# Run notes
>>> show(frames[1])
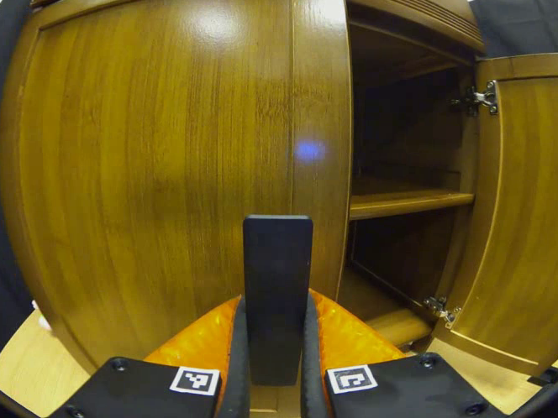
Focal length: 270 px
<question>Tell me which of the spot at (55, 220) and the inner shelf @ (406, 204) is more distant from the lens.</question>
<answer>The inner shelf @ (406, 204).</answer>
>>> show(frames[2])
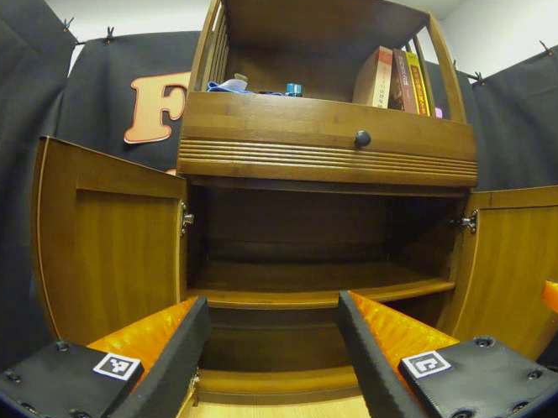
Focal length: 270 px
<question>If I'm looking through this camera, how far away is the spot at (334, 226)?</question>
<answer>785 millimetres.</answer>
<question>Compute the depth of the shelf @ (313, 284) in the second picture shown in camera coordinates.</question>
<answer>571 millimetres.</answer>
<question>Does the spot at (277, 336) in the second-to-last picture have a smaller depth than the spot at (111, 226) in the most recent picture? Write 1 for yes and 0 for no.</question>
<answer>1</answer>
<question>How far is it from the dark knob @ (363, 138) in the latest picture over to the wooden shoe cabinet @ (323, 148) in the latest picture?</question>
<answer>70 millimetres.</answer>
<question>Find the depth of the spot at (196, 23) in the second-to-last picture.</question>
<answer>115 millimetres.</answer>
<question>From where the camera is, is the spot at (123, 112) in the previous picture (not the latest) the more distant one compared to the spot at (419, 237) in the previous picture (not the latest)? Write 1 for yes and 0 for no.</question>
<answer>0</answer>
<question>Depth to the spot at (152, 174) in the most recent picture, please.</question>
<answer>292 millimetres.</answer>
